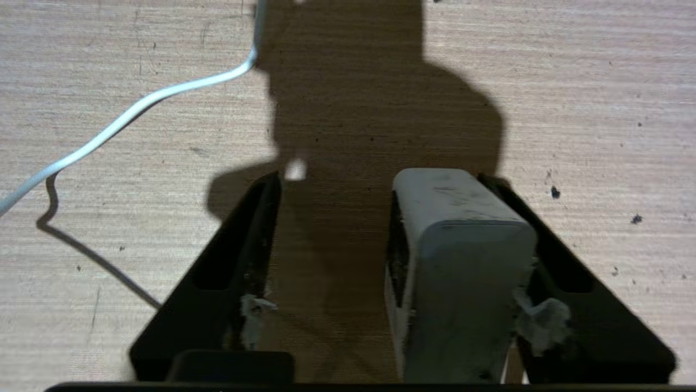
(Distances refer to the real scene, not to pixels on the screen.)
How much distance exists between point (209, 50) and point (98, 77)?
4.9 cm

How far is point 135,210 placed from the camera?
0.150 metres

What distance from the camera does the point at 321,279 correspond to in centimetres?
15.1

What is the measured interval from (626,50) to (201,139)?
191 millimetres

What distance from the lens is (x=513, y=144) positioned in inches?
6.06

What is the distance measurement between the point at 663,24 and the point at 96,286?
0.898 feet

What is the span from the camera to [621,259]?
6.03 inches

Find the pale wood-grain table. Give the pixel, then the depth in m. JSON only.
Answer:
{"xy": [597, 81], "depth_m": 0.156}

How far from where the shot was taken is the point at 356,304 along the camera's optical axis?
15.1 centimetres

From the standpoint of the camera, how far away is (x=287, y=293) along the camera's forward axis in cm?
15.1

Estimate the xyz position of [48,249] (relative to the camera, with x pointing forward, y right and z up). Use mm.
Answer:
(149, -128, -21)

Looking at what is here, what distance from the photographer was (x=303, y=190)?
0.495 ft

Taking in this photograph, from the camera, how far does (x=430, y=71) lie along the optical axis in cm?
15.2

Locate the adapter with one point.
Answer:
(462,245)

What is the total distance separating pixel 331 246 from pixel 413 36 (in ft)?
0.318

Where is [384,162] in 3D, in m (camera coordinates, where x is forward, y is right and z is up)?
(0.151, 0.015, 0.016)
